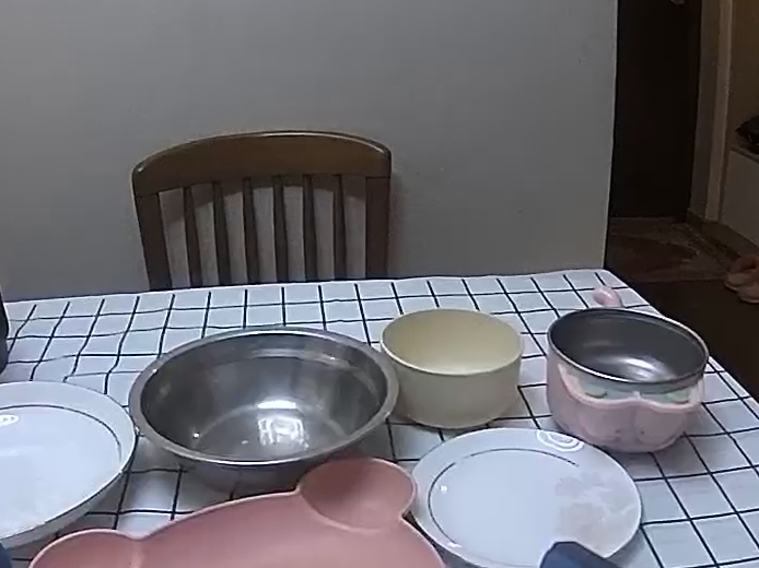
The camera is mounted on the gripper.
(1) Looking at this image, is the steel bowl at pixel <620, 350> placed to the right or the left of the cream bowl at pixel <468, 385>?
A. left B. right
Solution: B
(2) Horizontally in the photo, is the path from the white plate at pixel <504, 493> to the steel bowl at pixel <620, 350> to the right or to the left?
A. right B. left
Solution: A
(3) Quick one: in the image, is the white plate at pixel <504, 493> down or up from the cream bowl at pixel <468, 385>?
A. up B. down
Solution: B
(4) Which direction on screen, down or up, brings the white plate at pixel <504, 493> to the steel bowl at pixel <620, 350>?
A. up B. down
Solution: A
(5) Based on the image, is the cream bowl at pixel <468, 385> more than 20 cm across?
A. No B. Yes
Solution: A
